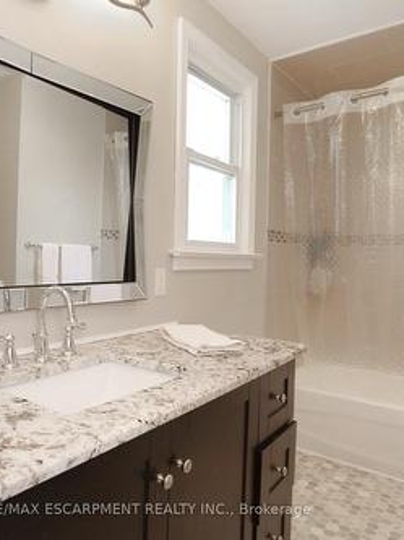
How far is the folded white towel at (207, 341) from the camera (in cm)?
147.9
